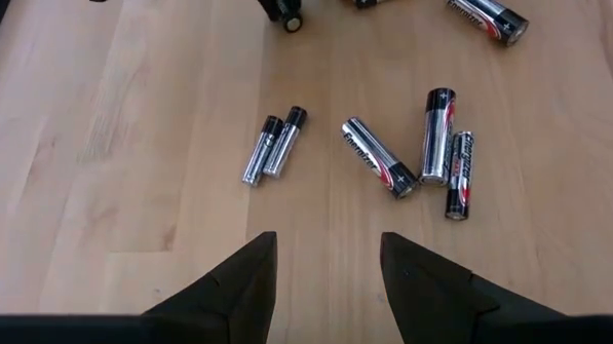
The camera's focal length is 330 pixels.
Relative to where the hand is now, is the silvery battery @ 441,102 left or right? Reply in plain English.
Right!
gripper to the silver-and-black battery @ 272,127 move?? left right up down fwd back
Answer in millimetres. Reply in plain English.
The silver-and-black battery @ 272,127 is 30 mm left, 22 mm up and 97 mm forward.
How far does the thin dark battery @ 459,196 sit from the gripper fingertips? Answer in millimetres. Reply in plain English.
Looks like 76 mm.
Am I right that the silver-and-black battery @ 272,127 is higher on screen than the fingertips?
Yes.
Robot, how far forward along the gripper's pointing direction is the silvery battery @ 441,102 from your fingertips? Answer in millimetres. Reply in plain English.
75 mm ahead.
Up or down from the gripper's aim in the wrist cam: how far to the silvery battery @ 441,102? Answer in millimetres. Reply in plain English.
It's 39 mm up.
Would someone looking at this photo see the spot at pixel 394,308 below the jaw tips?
Yes.
